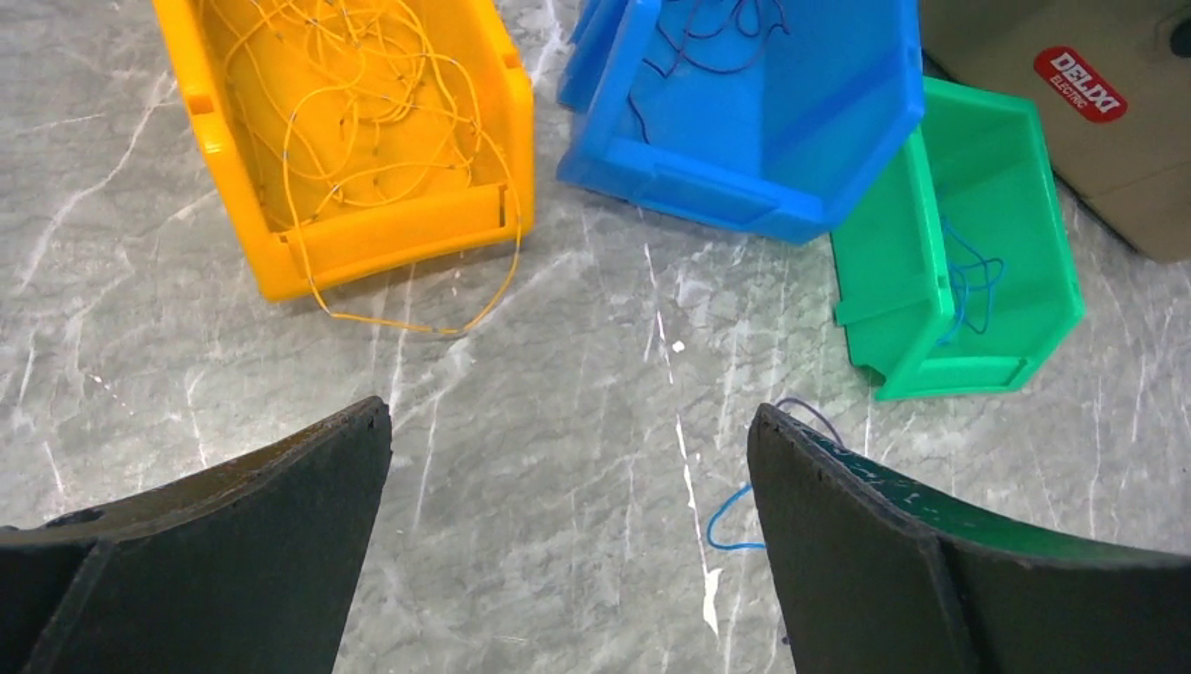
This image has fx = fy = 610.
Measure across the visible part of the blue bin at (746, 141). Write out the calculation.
Physical size ≈ 16.4 cm
Endpoints: (575, 121), (919, 121)
Apparent size = 919 − 575 = 344 px
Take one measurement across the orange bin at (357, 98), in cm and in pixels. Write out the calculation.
Physical size ≈ 12.0 cm
Endpoints: (204, 154), (523, 70)
Apparent size = √((523 − 204)² + (154 − 70)²) = 330 px
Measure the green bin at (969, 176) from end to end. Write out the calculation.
Physical size ≈ 18.4 cm
Endpoints: (943, 82), (965, 391)
Apparent size = √((965 − 943)² + (391 − 82)²) = 310 px
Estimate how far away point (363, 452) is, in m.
0.130
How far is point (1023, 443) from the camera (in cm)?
43.0
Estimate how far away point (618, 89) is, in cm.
25.7
